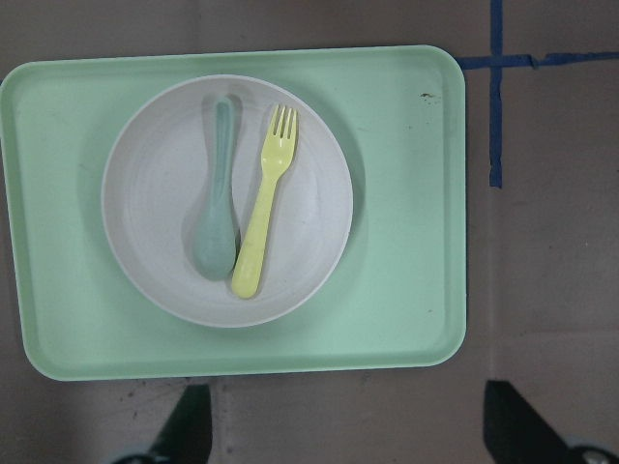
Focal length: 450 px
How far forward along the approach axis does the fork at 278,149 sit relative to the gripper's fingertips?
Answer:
8.5 in
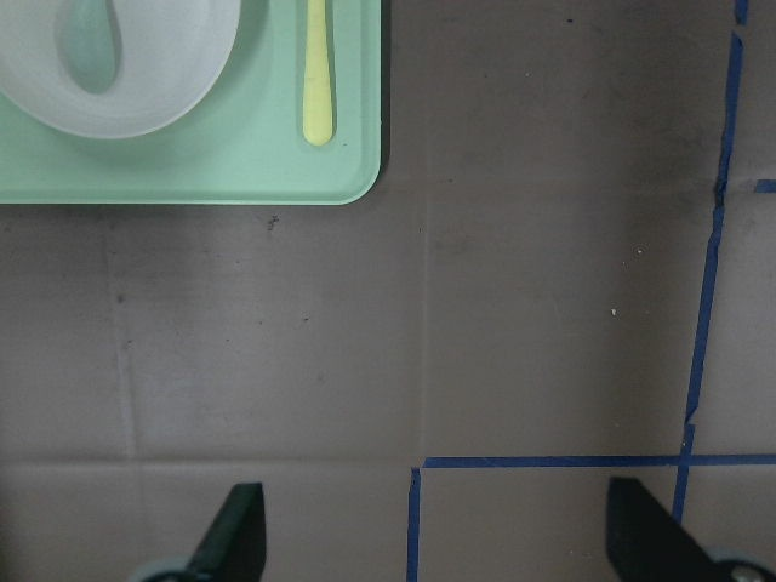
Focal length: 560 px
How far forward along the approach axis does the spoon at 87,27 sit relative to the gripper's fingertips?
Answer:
10.5 in
